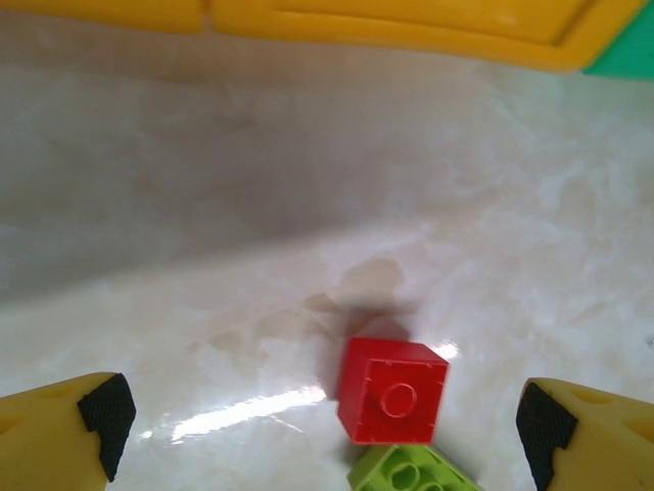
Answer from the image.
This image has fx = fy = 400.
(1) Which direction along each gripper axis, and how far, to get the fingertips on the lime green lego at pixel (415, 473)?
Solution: Right by 0.037 meters, then down by 0.079 meters, then forward by 0.035 meters
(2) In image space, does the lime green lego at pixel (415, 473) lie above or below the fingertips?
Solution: Below
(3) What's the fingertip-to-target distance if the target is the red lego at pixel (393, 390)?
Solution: 0.055 meters
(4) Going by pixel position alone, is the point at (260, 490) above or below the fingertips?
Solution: Below
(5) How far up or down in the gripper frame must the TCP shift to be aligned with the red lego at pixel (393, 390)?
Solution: Down by 0.034 meters
